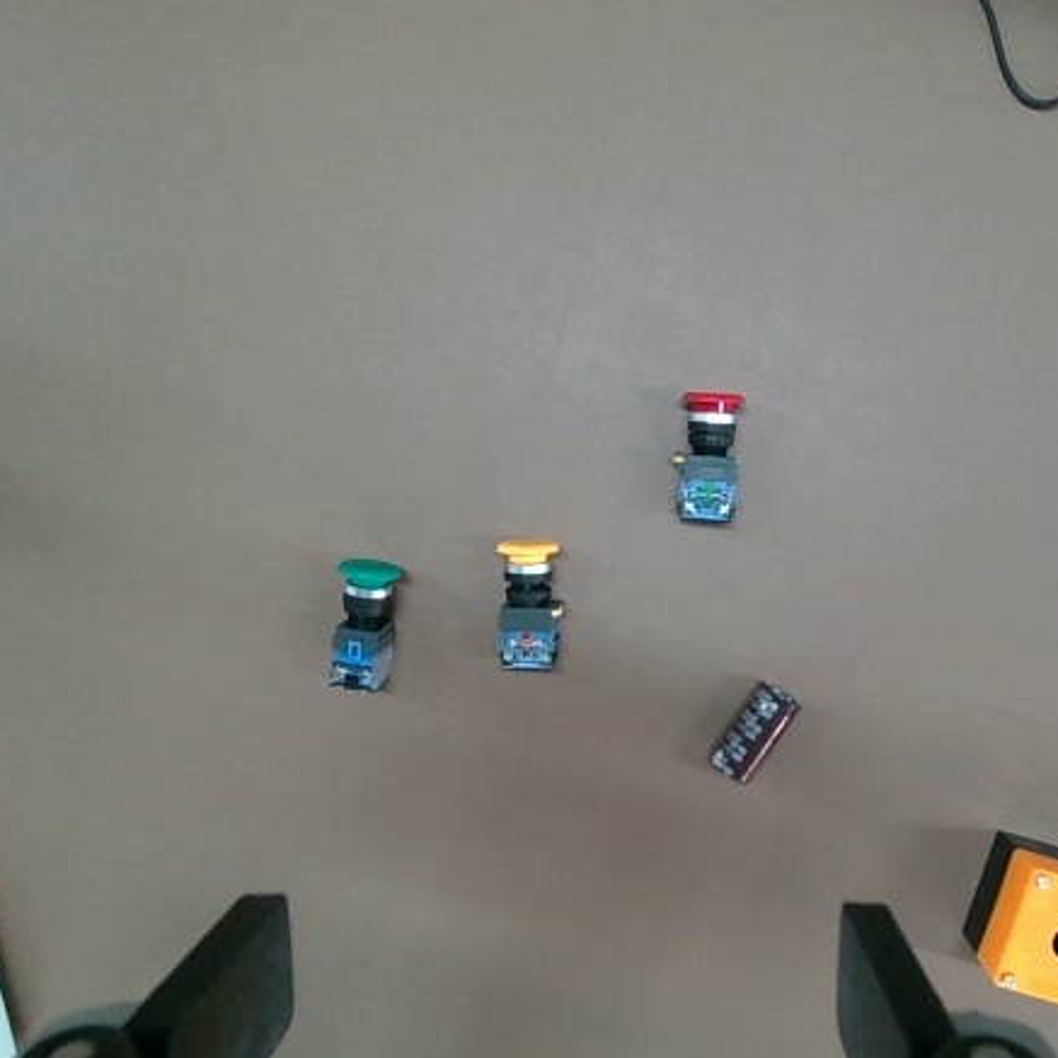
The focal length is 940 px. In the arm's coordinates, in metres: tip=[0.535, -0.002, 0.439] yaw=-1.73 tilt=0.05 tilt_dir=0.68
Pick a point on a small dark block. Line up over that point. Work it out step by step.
Small dark block: at (756, 727)
Going straight down, the gripper lands at: (636, 618)
Offset right in the picture ≈ 0.075 m
Offset up in the picture ≈ -0.066 m
Picture right, in the arm's axes = (cos(yaw), sin(yaw)) = (cos(-1.73), sin(-1.73)) = (-0.159, -0.987)
Picture up, in the arm's axes = (-sin(yaw), cos(yaw)) = (0.987, -0.159)
Move = offset right × picture right + offset up × picture up = 0.075 × (-0.159, -0.987) + (-0.066) × (0.987, -0.159) = (-0.077, -0.064) m
Target = tip + move = (0.535, -0.002) + (-0.077, -0.064) = (0.458, -0.066) m
Distance to move = √((-0.077)² + (-0.064)²) = 0.100 m
Lined up before the move (within 0.02 m)? 0.100 ≥ 0.02, so no
